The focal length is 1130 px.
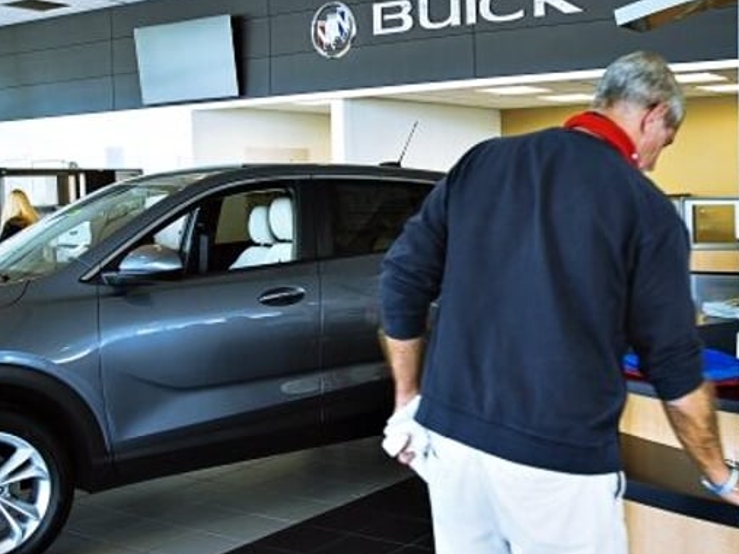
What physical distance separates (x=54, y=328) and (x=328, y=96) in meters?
7.55

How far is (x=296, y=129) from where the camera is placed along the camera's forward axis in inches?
518

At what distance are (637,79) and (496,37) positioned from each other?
8.29m

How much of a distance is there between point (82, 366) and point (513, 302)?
257cm

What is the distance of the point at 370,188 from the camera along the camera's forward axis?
16.9 ft

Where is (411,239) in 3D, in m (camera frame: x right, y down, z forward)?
(0.08, -0.07, 2.14)

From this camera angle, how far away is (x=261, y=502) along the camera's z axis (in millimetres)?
4974

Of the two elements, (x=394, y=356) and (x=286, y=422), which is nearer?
(x=394, y=356)

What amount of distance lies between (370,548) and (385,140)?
7.68 m

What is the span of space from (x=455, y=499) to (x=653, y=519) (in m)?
0.76

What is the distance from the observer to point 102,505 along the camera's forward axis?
4938mm

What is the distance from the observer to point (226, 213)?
469 centimetres

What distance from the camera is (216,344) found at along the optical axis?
443cm

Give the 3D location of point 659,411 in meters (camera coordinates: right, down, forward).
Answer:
(0.74, 0.34, 2.89)

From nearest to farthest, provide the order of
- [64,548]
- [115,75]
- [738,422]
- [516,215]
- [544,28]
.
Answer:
[516,215], [738,422], [64,548], [544,28], [115,75]

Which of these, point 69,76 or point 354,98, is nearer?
point 354,98

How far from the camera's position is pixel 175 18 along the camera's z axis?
40.8ft

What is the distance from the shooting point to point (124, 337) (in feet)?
13.8

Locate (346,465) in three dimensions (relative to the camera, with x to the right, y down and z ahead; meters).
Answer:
(-0.12, 0.94, 5.62)

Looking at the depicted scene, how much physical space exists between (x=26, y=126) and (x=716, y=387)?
12.8 m

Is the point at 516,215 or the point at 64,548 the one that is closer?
the point at 516,215

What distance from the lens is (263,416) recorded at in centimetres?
454

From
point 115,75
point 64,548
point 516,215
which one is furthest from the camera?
point 115,75
